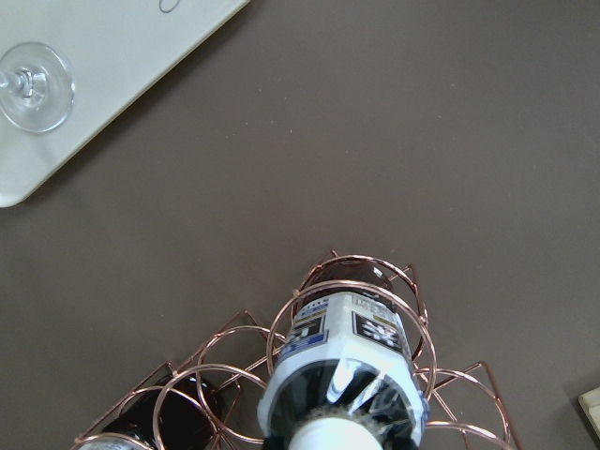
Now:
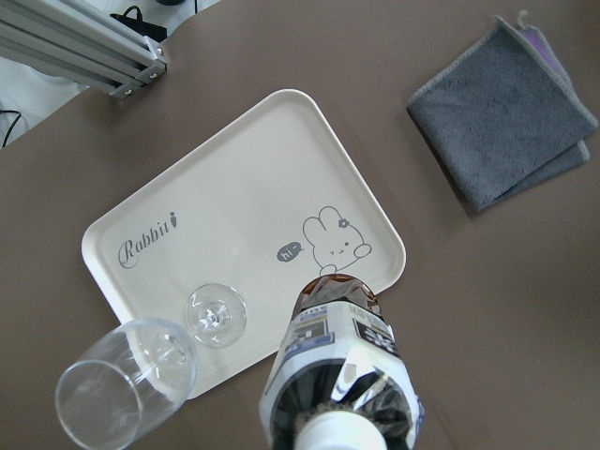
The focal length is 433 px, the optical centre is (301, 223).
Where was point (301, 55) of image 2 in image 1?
out of view
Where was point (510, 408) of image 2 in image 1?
[421, 157]
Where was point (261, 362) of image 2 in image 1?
[100, 146]
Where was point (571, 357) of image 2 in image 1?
[494, 73]
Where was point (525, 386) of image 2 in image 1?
[438, 124]
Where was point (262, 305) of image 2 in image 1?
[91, 63]
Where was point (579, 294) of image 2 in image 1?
out of view
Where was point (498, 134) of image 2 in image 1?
out of view
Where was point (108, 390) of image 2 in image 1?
out of view
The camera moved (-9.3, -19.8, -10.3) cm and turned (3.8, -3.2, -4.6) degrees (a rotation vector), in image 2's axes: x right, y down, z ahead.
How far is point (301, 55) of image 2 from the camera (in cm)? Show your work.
Match in image 1: out of view, so can't triangulate
Depth by eye ≈ 42.7 cm
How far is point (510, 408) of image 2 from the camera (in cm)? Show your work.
Match in image 1: (421, 157)
Lens distortion: small
Without the rotation = (421, 157) rotated by (-3.8, 3.2, 4.6) degrees = (450, 196)
Disparity in y = 196 - 408 = -212 px
Pixels from centre = 196 - 223 = -27 px
Depth = (focal length × move down - pixels from centre × move ahead) / disparity = (433 × (-19.8) - (-27) × (-10.3)) / (-212) = (-8573.4 - 278.1) / (-212) = -8851.5 / (-212) = 41.8 cm
